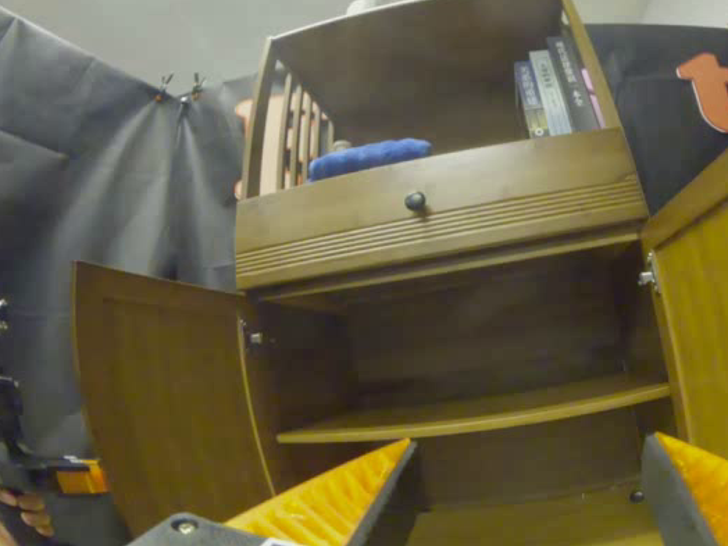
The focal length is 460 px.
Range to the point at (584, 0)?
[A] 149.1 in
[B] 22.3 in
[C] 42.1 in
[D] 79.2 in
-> D
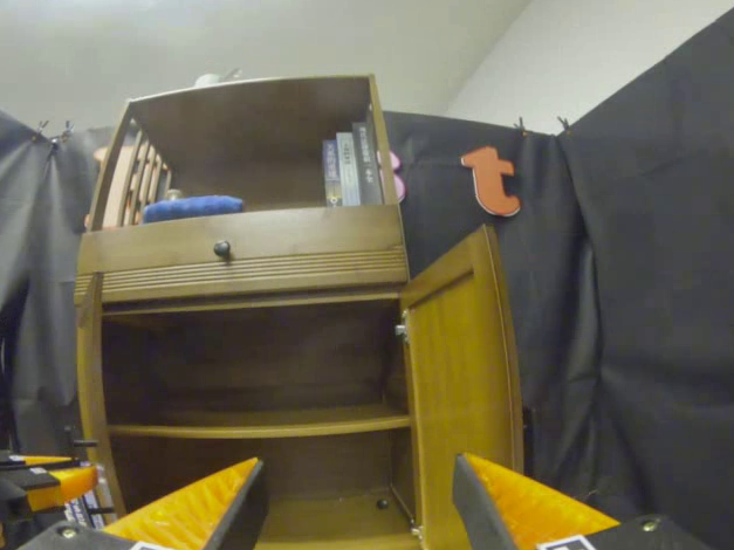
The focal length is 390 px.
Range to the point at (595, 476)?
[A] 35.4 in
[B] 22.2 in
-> A
